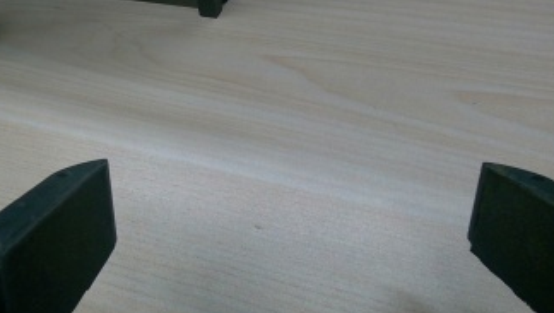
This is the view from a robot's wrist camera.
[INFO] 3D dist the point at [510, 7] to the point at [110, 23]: 29.8 centimetres
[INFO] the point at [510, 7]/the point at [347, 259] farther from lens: The point at [510, 7]
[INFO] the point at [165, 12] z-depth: 27.6 centimetres
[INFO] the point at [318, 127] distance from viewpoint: 20.9 centimetres
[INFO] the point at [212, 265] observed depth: 16.0 centimetres
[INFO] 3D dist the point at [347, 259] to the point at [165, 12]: 22.3 centimetres
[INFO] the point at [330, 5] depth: 28.2 centimetres
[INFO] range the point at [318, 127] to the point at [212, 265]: 9.5 centimetres
